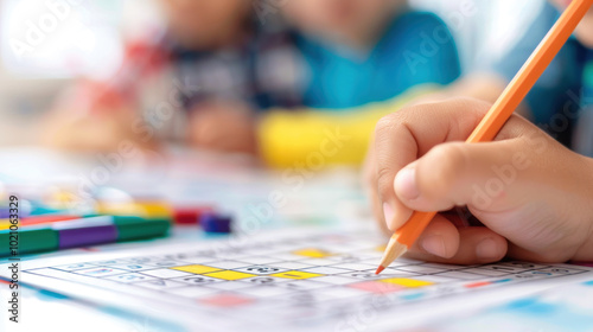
The segment joining the blue shirt located at <382, 64> and the plaid shirt located at <205, 72> has a length of 33.8 centimeters.
Looking through the camera, the blue shirt located at <382, 64> is about 124.9 centimeters away.
The plaid shirt located at <205, 72> and the surface at <295, 147> differ in depth, and the closer of them is the surface at <295, 147>.
Comparing how far the surface at <287, 158> and the surface at <584, 172> are from the camera, the farther is the surface at <287, 158>.
Along the camera's viewing axis, the surface at <396, 212> is 56.5 centimeters out.
